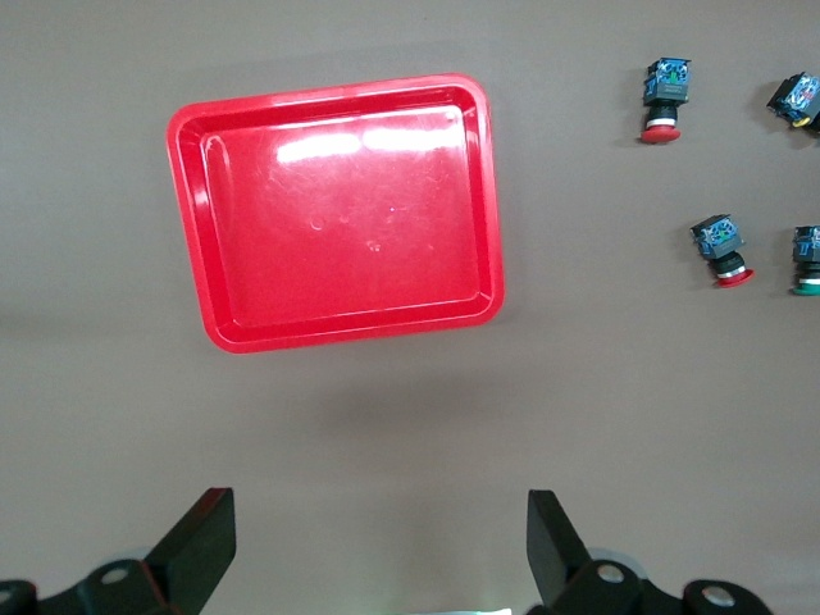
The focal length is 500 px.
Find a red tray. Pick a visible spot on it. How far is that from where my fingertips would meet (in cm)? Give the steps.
Where the fingertips would meet: at (382, 500), depth ≈ 16.4 cm
Red tray: at (340, 212), depth ≈ 54.9 cm
Ahead = object depth - fingertip depth = 54.9 - 16.4 = 38.5 cm
Right of the fingertips ≈ -7.1 cm
Down from the fingertips ≈ -17.4 cm
Straight-line distance = √(ahead² + right² + down²) = √(38.5² + (-7.1)² + (-17.4)²) = 42.8 cm
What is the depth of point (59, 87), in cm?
51.4
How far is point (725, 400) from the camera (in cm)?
60.8
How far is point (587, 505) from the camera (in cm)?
63.1
